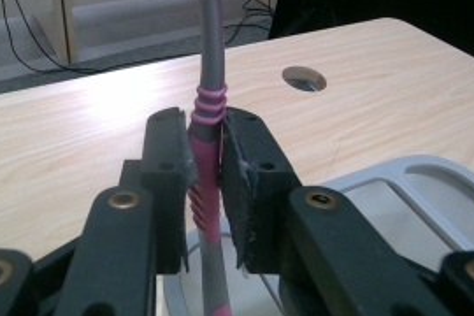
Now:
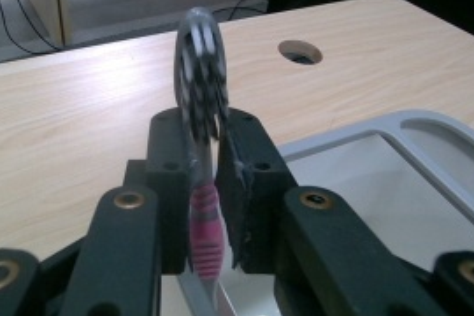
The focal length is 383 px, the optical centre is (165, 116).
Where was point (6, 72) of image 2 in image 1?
[11, 102]
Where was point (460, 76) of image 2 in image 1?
[466, 102]
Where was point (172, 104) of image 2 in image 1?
hidden
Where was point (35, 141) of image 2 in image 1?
[40, 173]
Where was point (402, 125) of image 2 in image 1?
[406, 170]
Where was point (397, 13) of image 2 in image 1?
[401, 37]
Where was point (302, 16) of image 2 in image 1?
[306, 41]
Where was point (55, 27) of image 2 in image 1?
[61, 45]
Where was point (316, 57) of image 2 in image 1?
[320, 83]
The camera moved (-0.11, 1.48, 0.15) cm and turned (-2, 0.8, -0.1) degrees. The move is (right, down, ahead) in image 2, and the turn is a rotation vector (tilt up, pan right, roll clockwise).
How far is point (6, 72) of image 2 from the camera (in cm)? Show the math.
Match in image 1: (11, 102)
Lens distortion: small
Corrected for the turn = (11, 102) rotated by (2, -0.8, 0.1) degrees = (4, 88)
Shift in y = 88 - 72 = 16 px
Pixels from centre = 88 - 116 = -28 px
Depth = (focal length · move down - pixels from centre · move ahead) / shift = (383 · 1.48 - (-28) · 0.15) / 16 = (566.84 - (-4.2)) / 16 = 571.04 / 16 = 35.7 cm
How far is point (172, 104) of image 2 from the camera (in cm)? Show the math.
Match in image 1: hidden, so can't triangulate
Depth by eye ≈ 34.2 cm
